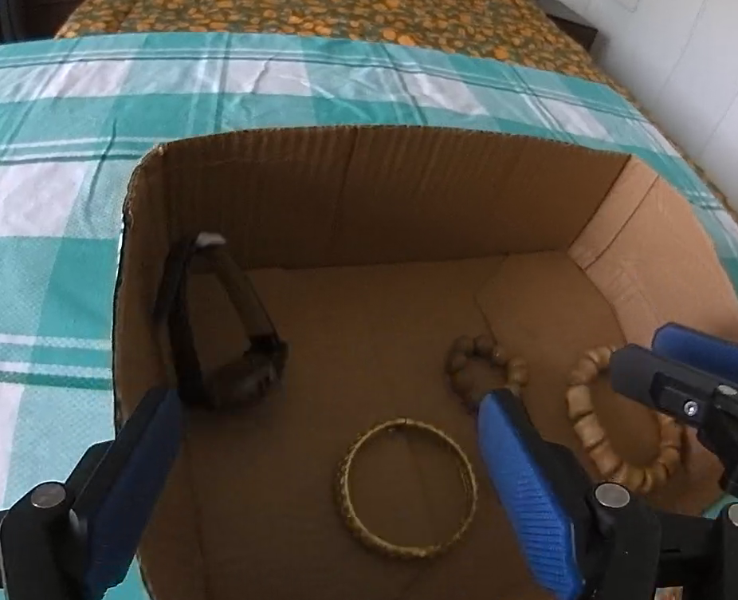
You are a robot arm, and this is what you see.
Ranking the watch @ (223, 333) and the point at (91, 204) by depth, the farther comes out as the point at (91, 204).
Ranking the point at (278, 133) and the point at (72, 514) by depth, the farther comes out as the point at (278, 133).
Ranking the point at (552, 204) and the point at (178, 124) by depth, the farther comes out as the point at (178, 124).
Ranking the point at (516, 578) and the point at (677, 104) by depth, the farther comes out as the point at (677, 104).
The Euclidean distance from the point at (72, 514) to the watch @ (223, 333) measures 0.176 metres.
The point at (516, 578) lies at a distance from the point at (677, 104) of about 2.431 metres.
